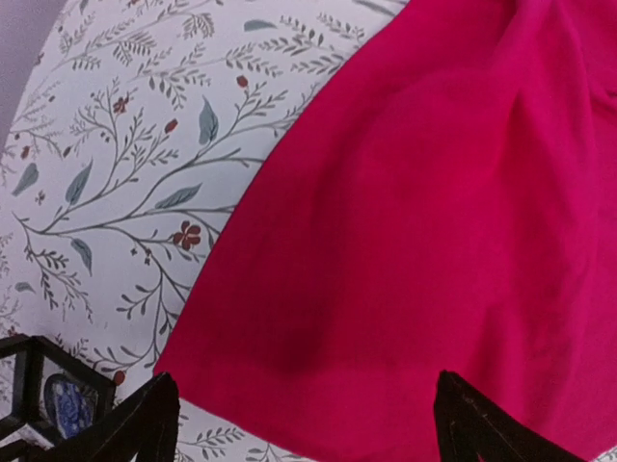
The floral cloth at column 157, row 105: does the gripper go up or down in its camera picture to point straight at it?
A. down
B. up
B.

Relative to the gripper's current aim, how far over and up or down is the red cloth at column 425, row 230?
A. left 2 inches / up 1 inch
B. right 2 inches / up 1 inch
B.

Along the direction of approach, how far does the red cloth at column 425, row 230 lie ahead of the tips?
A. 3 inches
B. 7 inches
A.

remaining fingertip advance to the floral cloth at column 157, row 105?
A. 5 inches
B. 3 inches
A.

